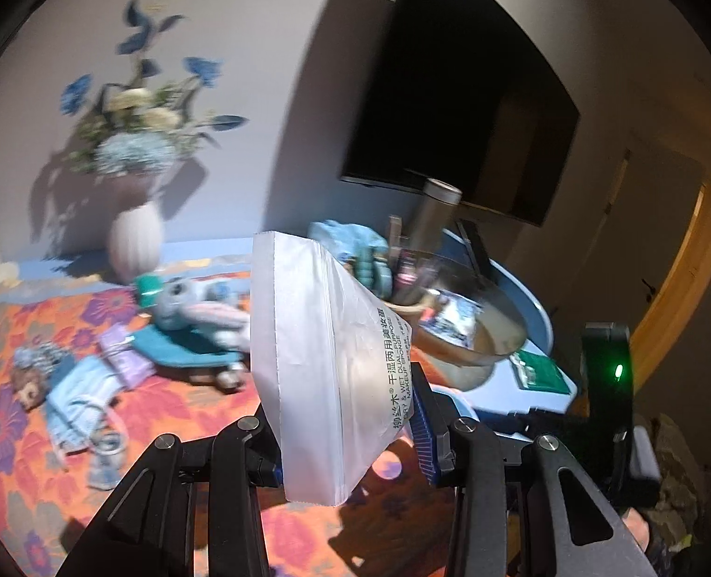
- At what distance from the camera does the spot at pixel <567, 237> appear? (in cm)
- Around 151.5 cm.
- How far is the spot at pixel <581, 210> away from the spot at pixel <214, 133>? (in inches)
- They're about 81.1 in apart.
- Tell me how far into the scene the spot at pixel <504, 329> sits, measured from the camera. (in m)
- Looks like 0.454 m.
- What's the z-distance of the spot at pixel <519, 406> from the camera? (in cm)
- 34.7 cm, roughly.
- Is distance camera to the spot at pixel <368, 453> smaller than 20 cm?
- Yep
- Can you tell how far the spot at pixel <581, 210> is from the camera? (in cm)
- The camera is 143.3 cm from the spot at pixel <581, 210>.
